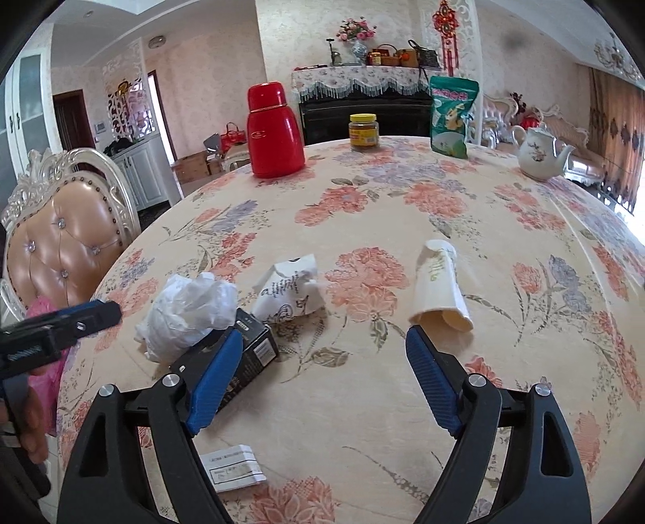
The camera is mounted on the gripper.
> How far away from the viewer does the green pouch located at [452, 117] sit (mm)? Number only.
531
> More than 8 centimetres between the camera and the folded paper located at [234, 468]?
yep
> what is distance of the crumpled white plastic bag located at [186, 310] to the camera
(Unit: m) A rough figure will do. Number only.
0.17
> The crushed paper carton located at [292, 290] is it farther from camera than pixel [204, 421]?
yep
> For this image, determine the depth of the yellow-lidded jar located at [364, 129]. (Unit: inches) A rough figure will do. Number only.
25
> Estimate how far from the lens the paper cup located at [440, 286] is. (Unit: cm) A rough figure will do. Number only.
20
